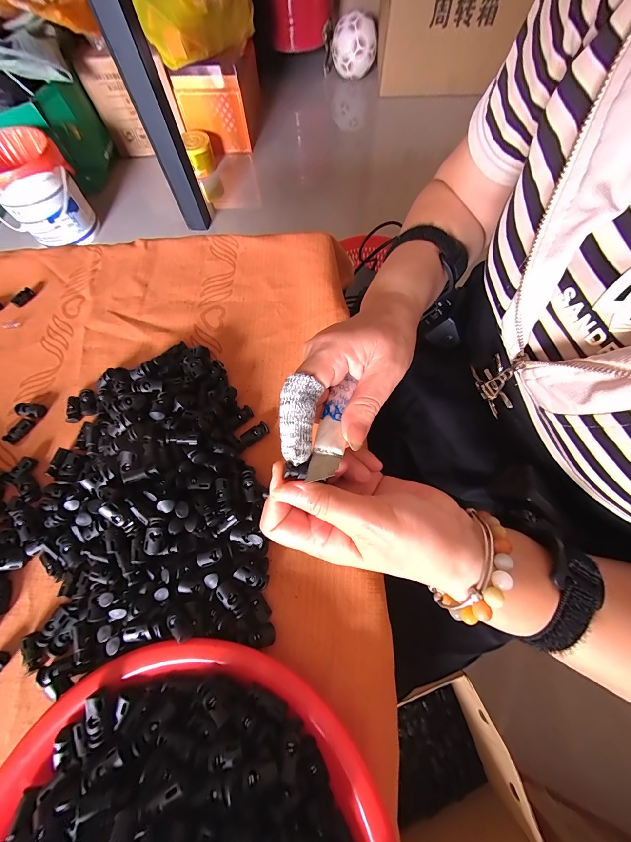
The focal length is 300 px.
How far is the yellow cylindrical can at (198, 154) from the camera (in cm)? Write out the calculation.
Edge pixels: (192, 130), (206, 177)
True size ≈ 20.5 cm
Size in pixels = √((206 - 192)² + (177 - 130)²) = 49 px
Distance from the camera = focal length · true size / size in pixels = 300 · 20.5 / 49 = 125.5 cm
